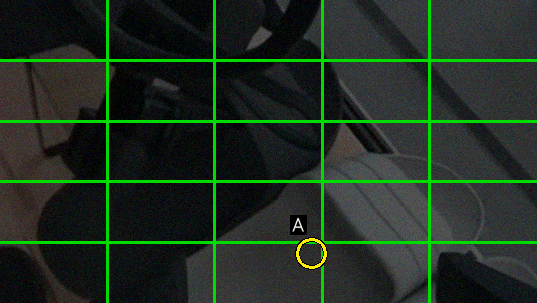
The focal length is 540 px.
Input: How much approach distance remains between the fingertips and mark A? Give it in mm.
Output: The gripper's remaining advance to be level with mark A is 211 millimeters.
